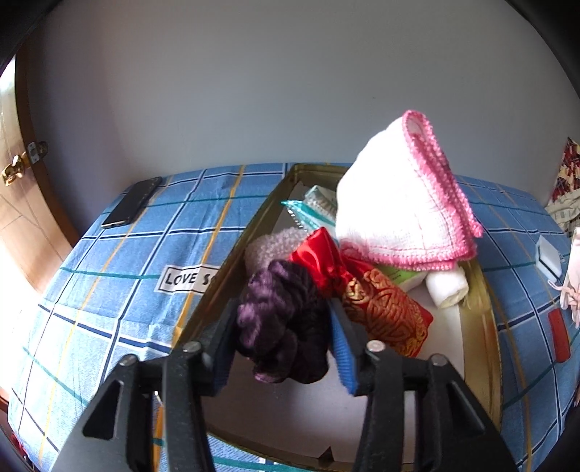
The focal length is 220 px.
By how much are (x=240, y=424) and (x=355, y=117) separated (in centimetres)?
44.0

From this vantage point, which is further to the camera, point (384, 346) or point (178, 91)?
point (178, 91)

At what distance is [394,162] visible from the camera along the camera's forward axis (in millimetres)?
117

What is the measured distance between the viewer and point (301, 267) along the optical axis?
115mm

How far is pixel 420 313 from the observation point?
0.128 meters

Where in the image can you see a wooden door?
(15, 189)

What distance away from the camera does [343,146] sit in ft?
1.221

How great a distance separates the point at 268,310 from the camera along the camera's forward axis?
0.300ft

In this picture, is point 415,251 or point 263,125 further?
point 263,125

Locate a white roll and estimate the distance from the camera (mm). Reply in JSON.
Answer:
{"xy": [446, 287], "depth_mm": 139}

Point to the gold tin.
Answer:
(484,291)

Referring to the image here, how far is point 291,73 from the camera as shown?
0.286 m

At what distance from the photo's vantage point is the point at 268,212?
0.678 feet

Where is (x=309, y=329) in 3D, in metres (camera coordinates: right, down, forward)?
(0.012, 0.038, 0.098)

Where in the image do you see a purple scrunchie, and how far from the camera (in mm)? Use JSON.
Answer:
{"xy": [279, 291], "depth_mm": 99}

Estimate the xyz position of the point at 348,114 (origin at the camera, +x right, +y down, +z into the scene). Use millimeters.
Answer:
(116, -238, 330)

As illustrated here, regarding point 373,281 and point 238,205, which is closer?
point 373,281

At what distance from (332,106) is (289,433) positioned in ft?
1.409

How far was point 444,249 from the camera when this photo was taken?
0.119 m

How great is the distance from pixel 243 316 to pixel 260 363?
0.076 feet

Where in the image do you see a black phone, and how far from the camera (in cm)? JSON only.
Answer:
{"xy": [132, 205], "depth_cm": 32.5}

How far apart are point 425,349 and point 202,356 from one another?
153 mm
